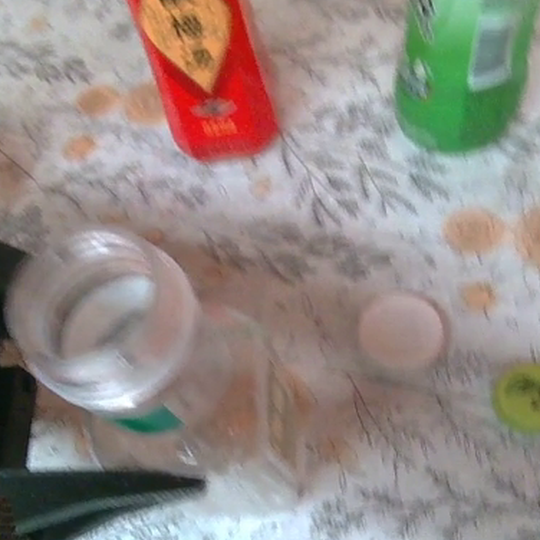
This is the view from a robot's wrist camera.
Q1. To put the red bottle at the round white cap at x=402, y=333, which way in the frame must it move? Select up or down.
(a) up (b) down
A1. b

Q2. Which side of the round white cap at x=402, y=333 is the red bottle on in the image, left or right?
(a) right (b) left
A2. b

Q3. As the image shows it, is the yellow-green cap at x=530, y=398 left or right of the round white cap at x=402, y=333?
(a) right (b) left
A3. a

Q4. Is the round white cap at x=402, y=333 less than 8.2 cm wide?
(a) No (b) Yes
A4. b

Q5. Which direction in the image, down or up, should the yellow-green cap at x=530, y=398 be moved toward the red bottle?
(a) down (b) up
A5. b

